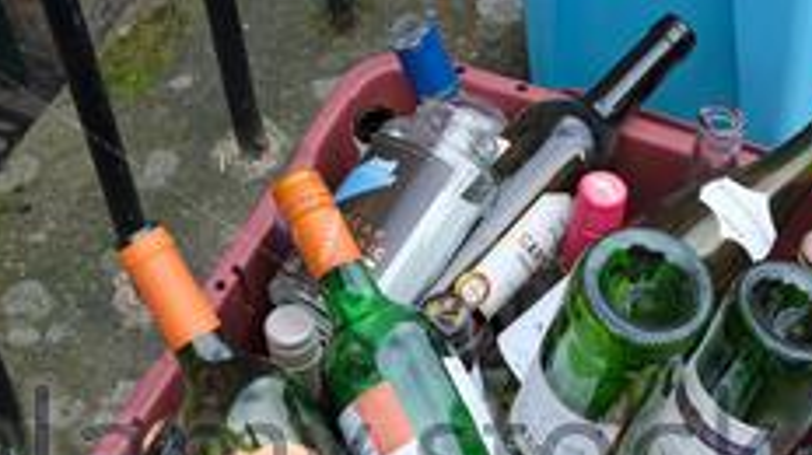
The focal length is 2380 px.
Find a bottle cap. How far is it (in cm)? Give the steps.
Position in the image: (169, 288)
Opposite edges: (138, 232), (197, 334)
Apparent size = sqrt((197 - 138)**2 + (334 - 232)**2) = 118 px
Real size ~ 5.7 cm
Depth = focal length * real size / apparent size = 2380 * 5.7 / 118 = 115.0 cm
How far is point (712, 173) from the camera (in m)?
1.331
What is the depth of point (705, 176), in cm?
133.4
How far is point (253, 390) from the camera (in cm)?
121.9
